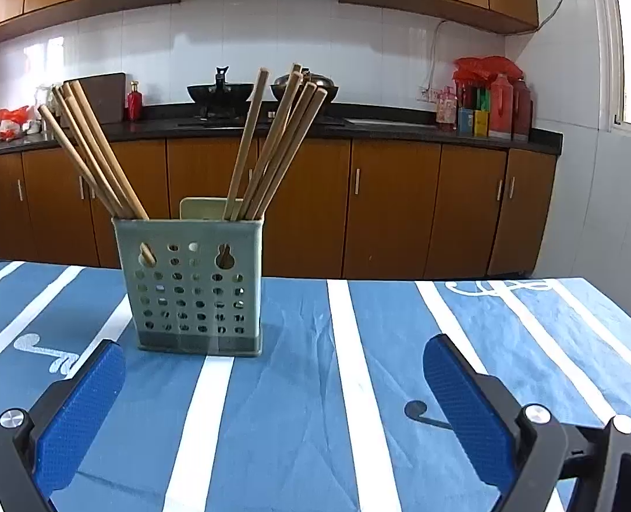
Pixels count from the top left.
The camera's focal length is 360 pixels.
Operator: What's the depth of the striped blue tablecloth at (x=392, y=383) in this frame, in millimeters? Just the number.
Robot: 328
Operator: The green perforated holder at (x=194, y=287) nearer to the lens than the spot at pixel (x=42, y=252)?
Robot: yes
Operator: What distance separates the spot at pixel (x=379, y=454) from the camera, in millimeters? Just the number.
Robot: 249
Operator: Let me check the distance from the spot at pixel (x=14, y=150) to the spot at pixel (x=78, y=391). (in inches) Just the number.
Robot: 72.2
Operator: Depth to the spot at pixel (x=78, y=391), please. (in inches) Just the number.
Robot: 3.0
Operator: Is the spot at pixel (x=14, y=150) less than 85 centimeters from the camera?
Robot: no
